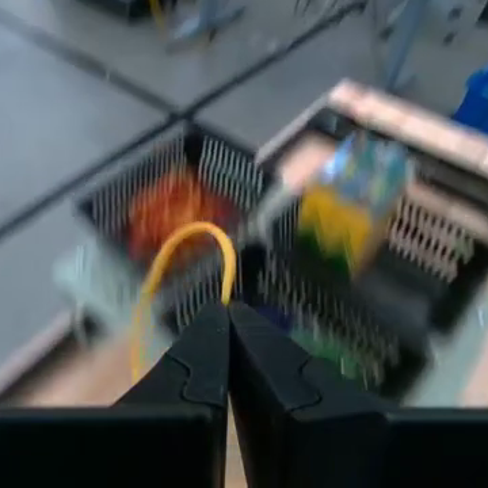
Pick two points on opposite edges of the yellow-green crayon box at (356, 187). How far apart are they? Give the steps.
Physical size ≈ 10.8 cm
Edges: (322, 261), (379, 139)
Size in the image = √((379 − 322)² + (261 − 139)²) = 135 px
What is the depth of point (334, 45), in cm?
254.8
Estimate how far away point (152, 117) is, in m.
2.185
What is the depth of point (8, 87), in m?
2.403
